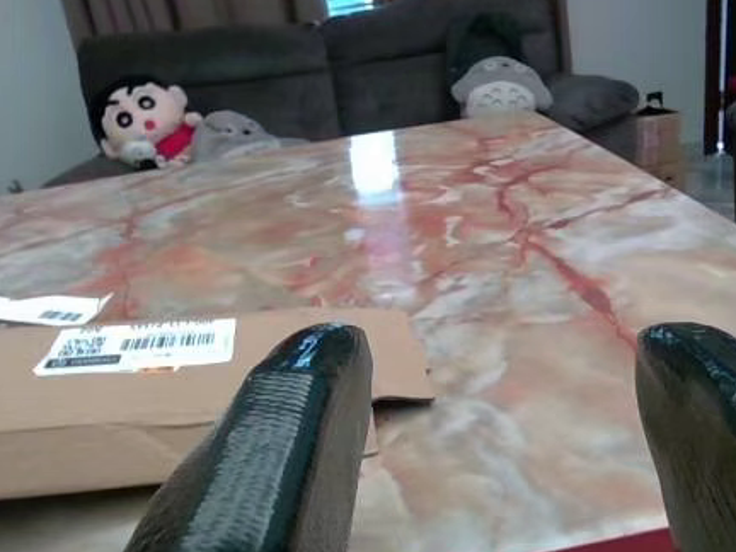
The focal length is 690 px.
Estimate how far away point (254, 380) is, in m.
0.076
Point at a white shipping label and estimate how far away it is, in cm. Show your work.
Pixel: (167, 345)
Endpoints: (49, 353), (234, 341)
Apparent span = sqrt((234 - 49)^2 + (353 - 341)^2) = 185 px
True span: about 9.5 cm
Distance from the camera = focal length * true span / apparent span = 690 * 9.5 / 185 = 35.4 cm
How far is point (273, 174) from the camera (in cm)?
85.6
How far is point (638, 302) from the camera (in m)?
0.410
